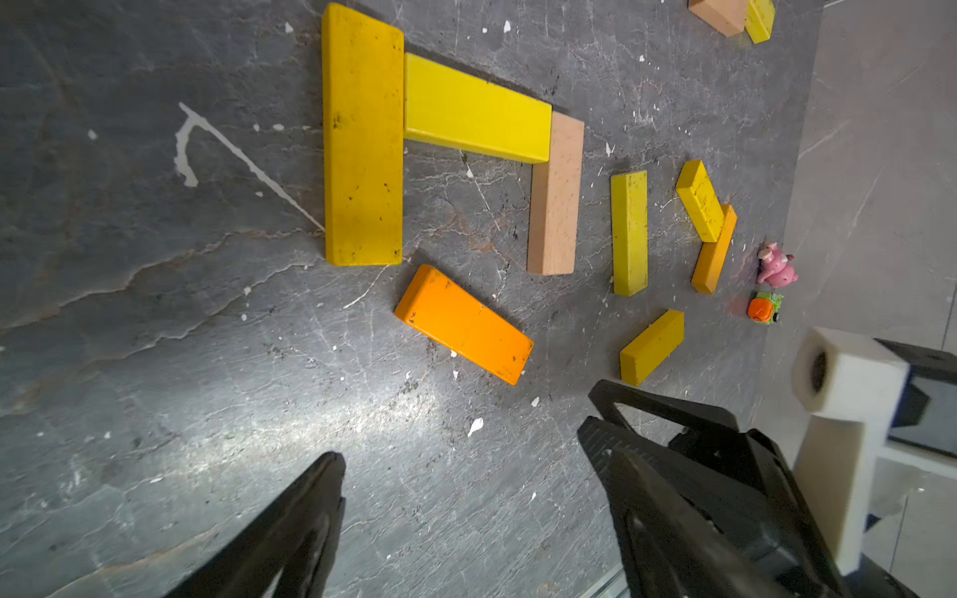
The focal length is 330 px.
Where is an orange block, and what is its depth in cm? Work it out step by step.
Position in the image: (464, 323)
Edges: (452, 351), (481, 303)
Size in pixels = √((481 - 452)² + (351 - 303)²) = 56 px
Physical size ≈ 2.8 cm
Distance from the camera = focal length × physical size / size in pixels = 330 × 2.8 / 56 = 16.5 cm
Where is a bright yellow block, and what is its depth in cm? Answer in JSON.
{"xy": [475, 108], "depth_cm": 15.9}
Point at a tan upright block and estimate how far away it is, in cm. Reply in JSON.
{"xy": [554, 194], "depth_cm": 19.7}
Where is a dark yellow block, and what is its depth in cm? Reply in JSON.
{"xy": [362, 140], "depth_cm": 13.1}
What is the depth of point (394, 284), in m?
0.162
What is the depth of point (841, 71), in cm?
53.8
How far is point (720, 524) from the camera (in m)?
0.138
